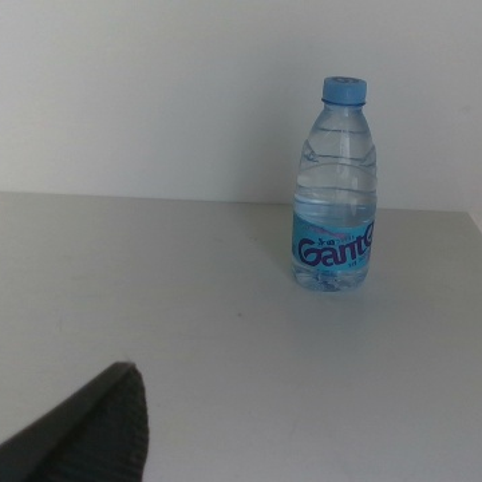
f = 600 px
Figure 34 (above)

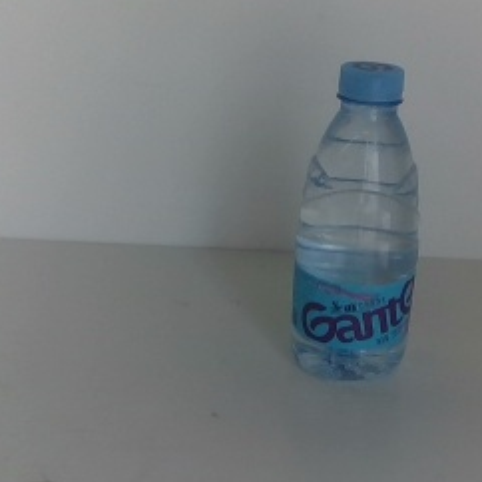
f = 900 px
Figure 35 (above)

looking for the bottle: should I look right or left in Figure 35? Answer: Right
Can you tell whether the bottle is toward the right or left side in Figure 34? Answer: Right
